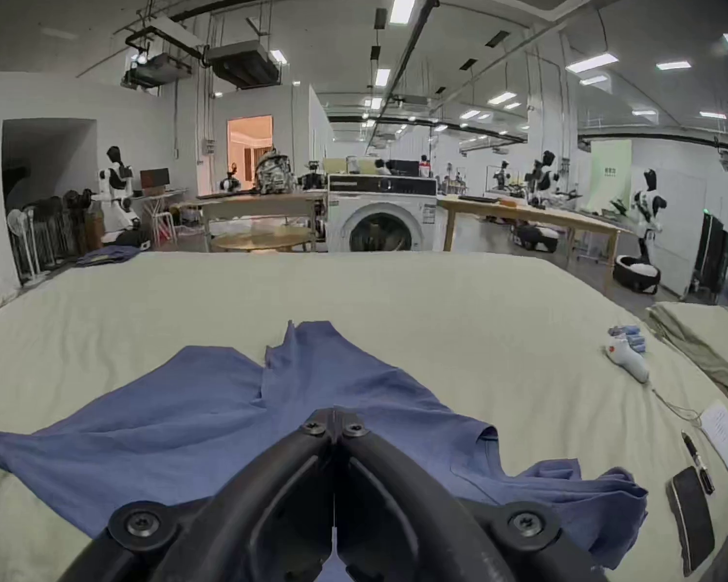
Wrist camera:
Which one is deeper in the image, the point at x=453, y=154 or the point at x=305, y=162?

the point at x=453, y=154

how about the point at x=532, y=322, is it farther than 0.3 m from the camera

yes

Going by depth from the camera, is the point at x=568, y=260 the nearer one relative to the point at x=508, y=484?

no

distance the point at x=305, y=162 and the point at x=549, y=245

~5.17 m

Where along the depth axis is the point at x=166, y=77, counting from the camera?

~3.54 m

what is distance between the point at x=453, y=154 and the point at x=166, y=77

~7.63 m

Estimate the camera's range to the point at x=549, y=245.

~3.64 m

